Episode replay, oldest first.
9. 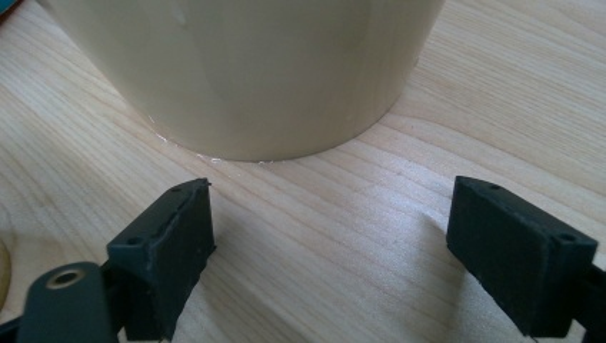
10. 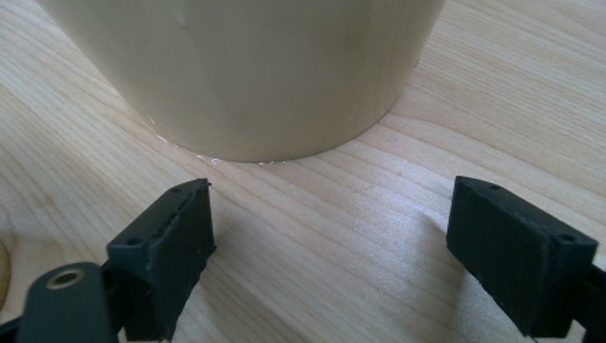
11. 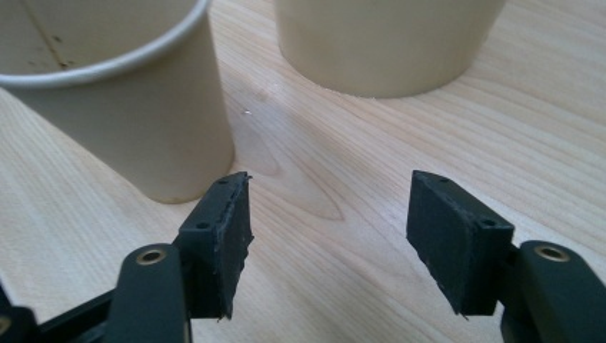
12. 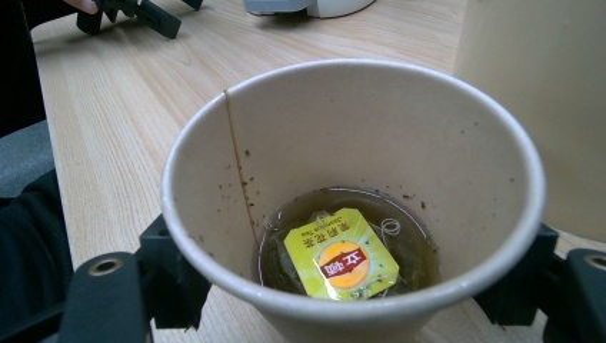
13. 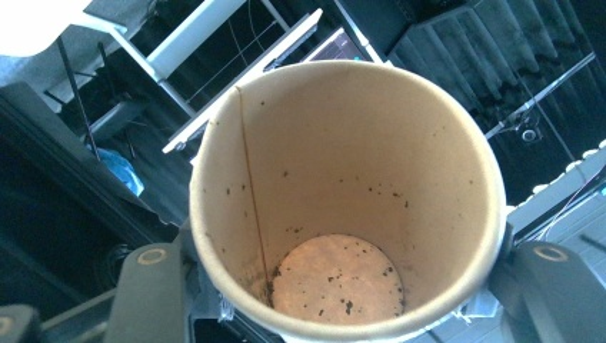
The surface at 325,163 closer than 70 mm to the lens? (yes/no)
no
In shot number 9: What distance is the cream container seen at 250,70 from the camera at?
77 mm
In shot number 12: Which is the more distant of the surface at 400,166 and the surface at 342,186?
the surface at 342,186
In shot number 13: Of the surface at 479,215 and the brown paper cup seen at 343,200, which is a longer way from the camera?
the brown paper cup seen at 343,200
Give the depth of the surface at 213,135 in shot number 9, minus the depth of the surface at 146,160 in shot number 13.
-2067 mm
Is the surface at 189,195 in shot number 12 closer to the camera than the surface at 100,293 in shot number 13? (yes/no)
yes
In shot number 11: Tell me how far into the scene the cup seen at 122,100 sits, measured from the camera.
88 mm
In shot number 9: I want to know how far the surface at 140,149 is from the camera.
121 mm
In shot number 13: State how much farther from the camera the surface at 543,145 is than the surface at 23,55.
1909 mm
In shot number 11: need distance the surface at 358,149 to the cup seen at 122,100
111 mm
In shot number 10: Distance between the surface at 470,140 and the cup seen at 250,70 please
92 mm
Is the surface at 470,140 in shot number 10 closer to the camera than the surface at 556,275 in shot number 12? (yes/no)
no
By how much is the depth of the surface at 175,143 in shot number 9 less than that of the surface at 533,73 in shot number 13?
1934 mm
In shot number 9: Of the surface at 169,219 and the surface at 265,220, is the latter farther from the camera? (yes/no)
yes
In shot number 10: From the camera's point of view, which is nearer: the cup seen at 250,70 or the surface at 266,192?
the cup seen at 250,70
